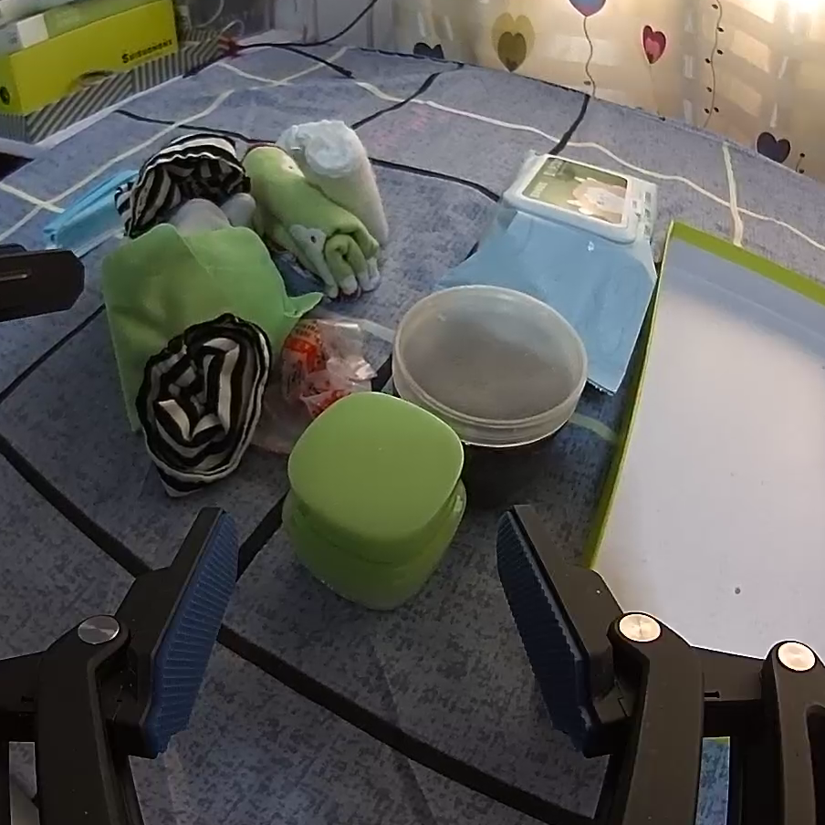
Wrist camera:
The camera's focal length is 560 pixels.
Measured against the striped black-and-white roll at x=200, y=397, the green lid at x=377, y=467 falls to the right in the image.
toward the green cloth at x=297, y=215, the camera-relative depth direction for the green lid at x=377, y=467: farther
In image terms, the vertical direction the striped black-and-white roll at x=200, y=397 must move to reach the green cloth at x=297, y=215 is up.
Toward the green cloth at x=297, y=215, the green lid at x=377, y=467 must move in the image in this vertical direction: up.
